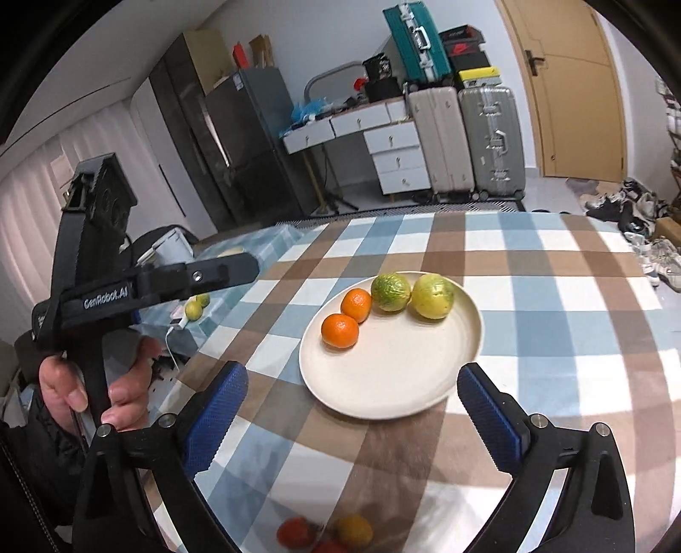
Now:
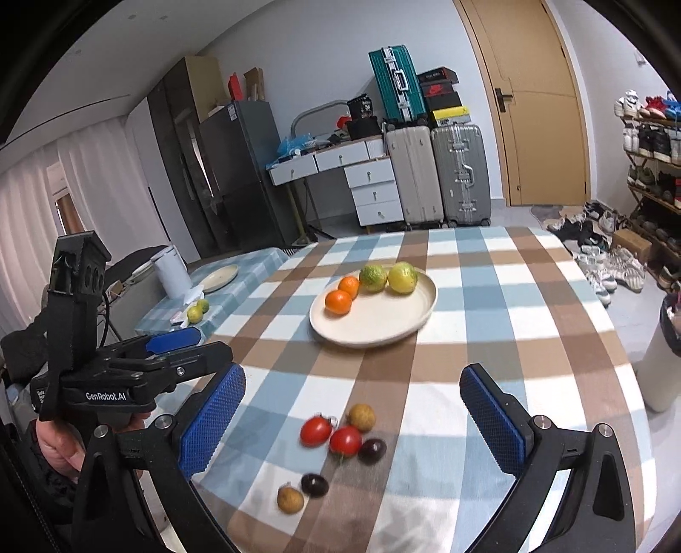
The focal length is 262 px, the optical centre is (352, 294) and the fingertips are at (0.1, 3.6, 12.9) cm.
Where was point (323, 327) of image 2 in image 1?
[318, 366]
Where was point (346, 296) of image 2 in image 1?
[351, 323]
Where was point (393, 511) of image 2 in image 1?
out of view
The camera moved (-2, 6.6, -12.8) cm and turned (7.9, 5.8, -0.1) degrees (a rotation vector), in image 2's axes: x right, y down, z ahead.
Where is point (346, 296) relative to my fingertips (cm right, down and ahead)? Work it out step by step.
Same point in image 1: (351, 323)
Lens distortion: small
Without the rotation = (351, 323) rotated by (-7.9, -5.8, 0.1) degrees = (324, 361)
Parallax in y = 361 − 296 = 65 px
Pixels from centre = 361 − 294 = 67 px
Depth = (focal length × move down − pixels from centre × move ahead) ÷ parallax = (262 × 6.6 − 67 × (-12.8)) ÷ 65 = (1729.2 − (-857.6)) ÷ 65 = 2586.8 ÷ 65 = 39.8 cm
Right of the camera = (x − centre x) × depth ÷ focal length = (346 − 352) × 39.8 ÷ 262 = -0.9 cm
Down from the camera = (y − centre y) × depth ÷ focal length = (296 − 294) × 39.8 ÷ 262 = 0.3 cm
From the fingertips = (right, down, depth) − fingertips = (-0.9, 0.3, 39.8) − (0.1, 3.6, 12.9) = (-1.0, -3.3, 26.9) cm
Between the fingers? no
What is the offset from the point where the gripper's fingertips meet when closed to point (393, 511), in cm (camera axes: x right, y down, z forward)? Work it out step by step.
Same point in image 1: out of view, so can't triangulate
Depth ≈ 15.5 cm
Right of the camera ≈ 3.3 cm
Down from the camera ≈ 17.6 cm
From the fingertips = (right, down, depth) − fingertips = (3.3, 17.6, 15.5) − (0.1, 3.6, 12.9) = (3.2, 14.0, 2.6) cm
Between the fingers? no
